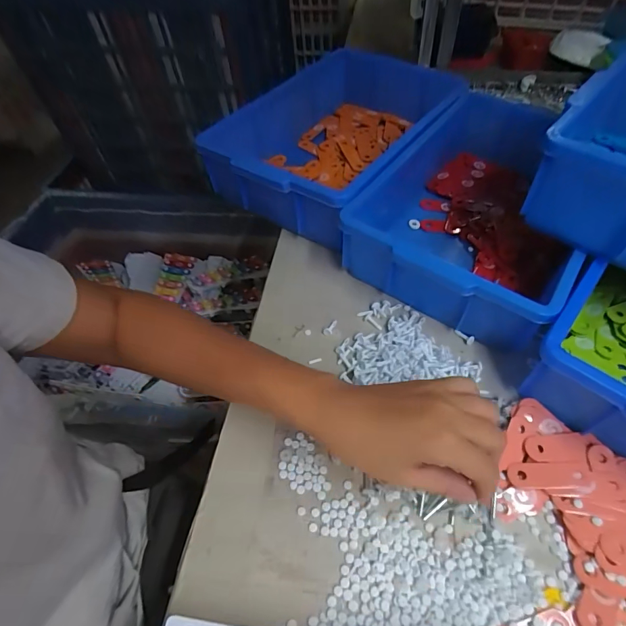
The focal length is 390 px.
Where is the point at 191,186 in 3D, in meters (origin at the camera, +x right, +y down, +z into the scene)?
(-0.335, -0.350, 1.121)

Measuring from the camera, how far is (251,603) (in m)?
0.295

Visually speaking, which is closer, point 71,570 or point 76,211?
point 71,570

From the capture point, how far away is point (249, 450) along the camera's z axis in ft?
1.213

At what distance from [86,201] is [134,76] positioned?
36.3 centimetres

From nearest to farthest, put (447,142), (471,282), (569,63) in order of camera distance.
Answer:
(471,282) → (447,142) → (569,63)

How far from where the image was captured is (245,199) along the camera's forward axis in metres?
0.550

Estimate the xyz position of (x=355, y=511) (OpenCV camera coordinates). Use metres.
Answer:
(0.038, 0.175, 0.334)

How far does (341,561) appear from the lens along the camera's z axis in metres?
0.312

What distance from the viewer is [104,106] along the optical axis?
1.006 m

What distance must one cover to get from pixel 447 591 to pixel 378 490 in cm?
9.0

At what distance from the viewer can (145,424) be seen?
2.295 feet

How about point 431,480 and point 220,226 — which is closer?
point 431,480

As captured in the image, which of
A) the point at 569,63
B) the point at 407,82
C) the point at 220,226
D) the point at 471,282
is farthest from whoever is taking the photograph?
the point at 220,226

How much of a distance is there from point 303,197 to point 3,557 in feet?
1.337

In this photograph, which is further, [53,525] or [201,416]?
[201,416]

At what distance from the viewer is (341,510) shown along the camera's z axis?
1.100 ft

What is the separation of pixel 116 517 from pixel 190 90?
94.8cm

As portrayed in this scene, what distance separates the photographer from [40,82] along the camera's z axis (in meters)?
1.018

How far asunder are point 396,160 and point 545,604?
1.540 ft

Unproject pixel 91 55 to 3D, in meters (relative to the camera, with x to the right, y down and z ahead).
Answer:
(-0.500, -0.584, 0.937)

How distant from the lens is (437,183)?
60.3 cm

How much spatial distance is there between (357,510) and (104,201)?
43.40 inches
